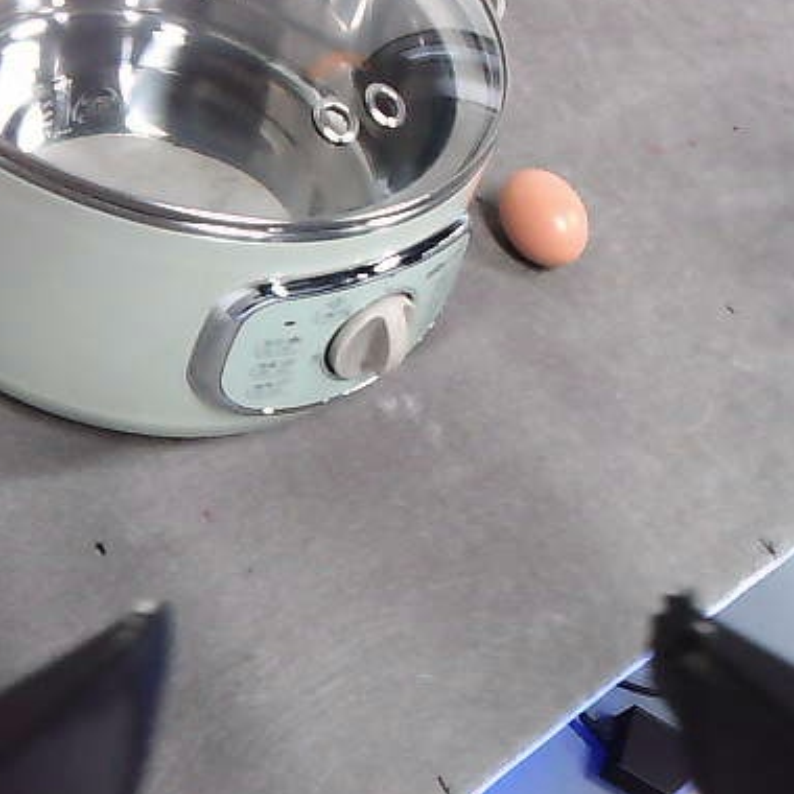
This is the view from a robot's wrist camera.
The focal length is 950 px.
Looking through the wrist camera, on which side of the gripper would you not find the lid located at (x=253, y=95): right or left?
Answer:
Right
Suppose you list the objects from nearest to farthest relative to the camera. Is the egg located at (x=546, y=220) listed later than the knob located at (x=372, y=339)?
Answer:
Yes
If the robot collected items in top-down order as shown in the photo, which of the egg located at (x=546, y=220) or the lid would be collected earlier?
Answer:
The lid
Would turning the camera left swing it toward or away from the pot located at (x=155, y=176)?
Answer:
Toward
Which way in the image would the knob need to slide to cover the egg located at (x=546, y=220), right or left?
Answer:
Right
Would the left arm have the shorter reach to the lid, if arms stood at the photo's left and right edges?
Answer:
Yes
